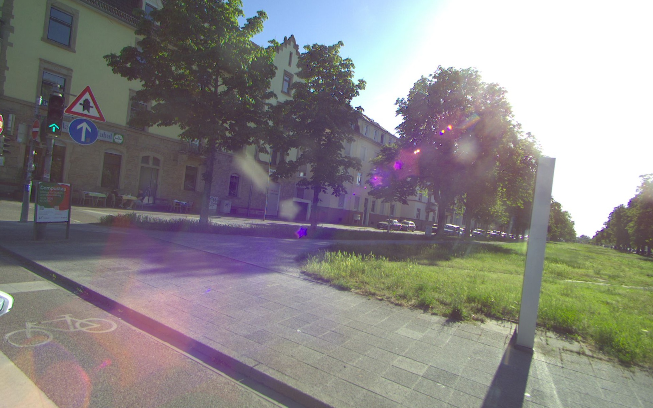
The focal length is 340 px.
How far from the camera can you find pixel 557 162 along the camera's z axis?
415 centimetres

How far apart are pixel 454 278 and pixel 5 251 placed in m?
9.66

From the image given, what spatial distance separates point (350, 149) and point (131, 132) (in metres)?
26.4

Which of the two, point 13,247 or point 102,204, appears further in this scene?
point 102,204

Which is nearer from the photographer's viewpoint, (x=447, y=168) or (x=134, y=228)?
(x=134, y=228)

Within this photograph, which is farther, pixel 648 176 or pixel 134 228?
pixel 648 176

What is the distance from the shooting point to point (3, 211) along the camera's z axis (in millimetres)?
13059

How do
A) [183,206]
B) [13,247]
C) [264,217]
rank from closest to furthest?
[13,247]
[183,206]
[264,217]

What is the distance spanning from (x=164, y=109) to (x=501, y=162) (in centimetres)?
2722

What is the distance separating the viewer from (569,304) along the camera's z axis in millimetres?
6590

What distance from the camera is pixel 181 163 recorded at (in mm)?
25038

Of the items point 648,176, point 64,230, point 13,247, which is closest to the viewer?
point 13,247

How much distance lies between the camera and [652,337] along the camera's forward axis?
500cm

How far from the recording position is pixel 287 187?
34.4 meters

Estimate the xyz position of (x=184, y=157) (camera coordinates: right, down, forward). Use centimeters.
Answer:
(-1059, -397, 2475)

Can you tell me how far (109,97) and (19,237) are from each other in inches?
670

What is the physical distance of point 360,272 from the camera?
758 cm

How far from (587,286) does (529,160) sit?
100 ft

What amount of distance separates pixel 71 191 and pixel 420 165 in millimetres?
26161

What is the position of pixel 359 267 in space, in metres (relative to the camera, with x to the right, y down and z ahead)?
(0.71, 1.18, 7.65)

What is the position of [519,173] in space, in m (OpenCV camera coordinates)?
(20.09, -3.99, 35.26)

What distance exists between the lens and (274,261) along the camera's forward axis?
825 cm

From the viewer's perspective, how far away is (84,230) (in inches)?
400
